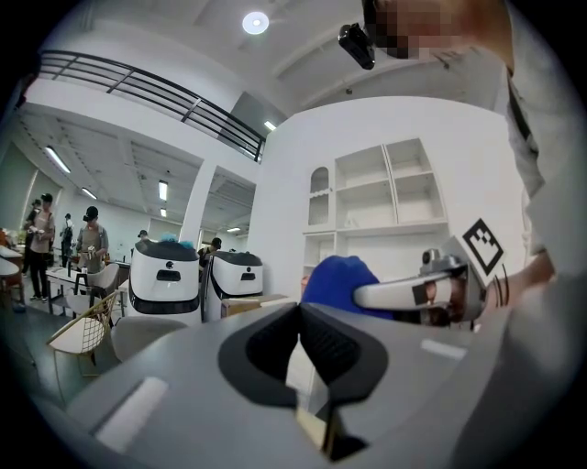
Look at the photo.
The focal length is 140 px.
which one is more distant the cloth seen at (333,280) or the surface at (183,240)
surface at (183,240)
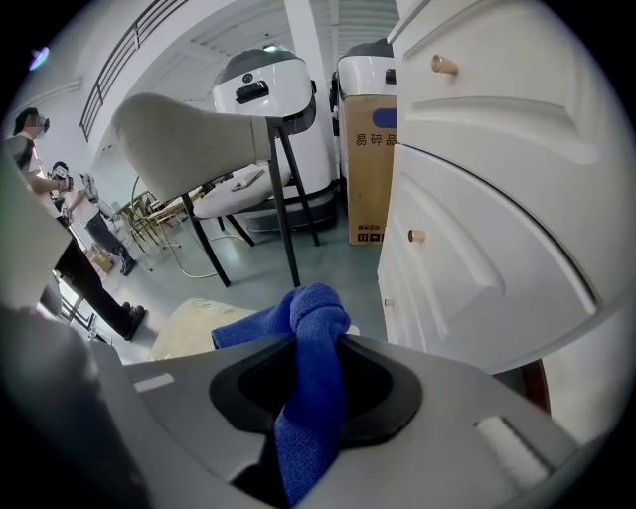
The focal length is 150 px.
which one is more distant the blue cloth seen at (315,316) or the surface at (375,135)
surface at (375,135)
